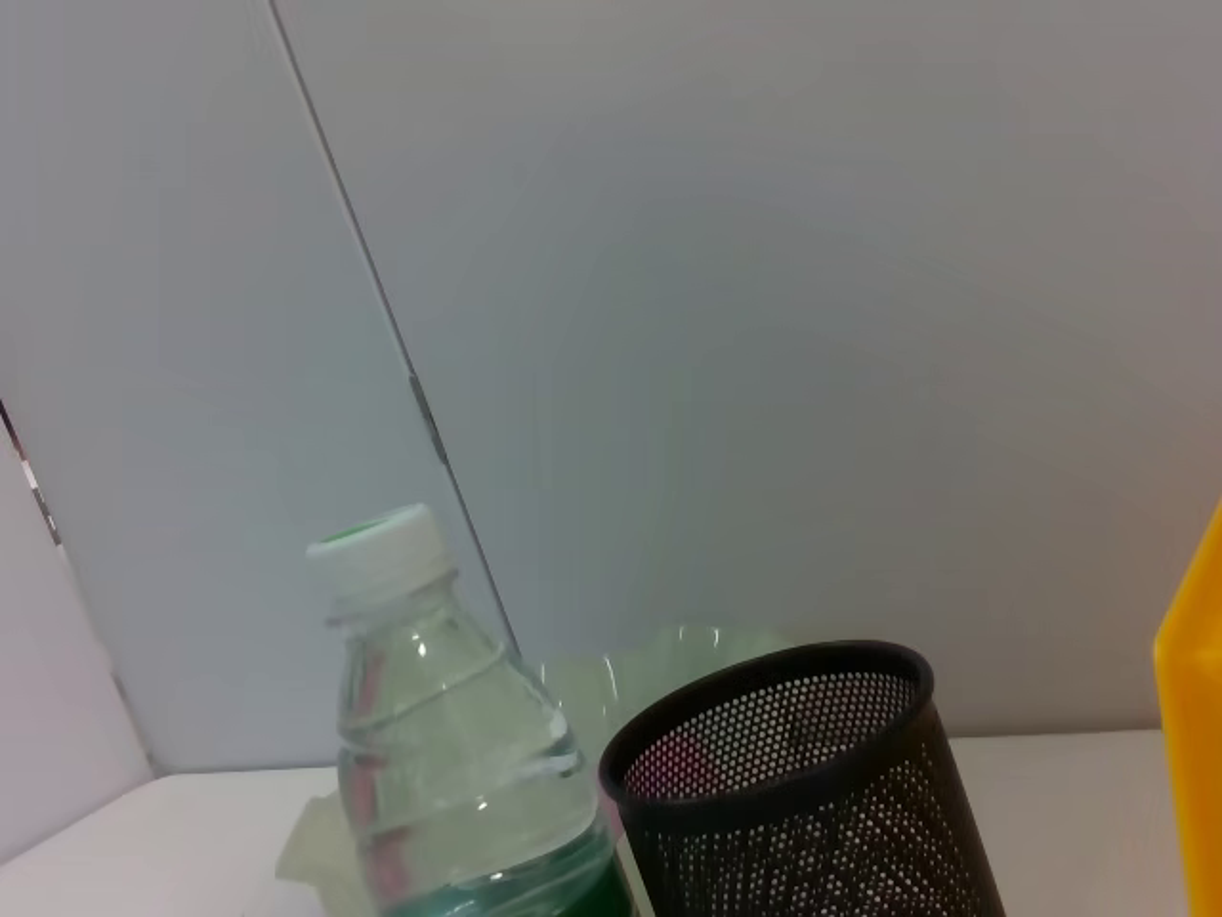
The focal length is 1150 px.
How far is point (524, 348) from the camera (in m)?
0.533
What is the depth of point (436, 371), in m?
0.569
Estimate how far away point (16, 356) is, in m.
0.779
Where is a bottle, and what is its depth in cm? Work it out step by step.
Position in the image: (449, 767)
Endpoints: (338, 762), (552, 701)
Size in the image = sqrt((552 - 338)^2 + (762 - 701)^2) = 223 px
True size ≈ 5.2 cm
Depth = focal length * true size / size in the image = 1150 * 5.2 / 223 = 26.8 cm
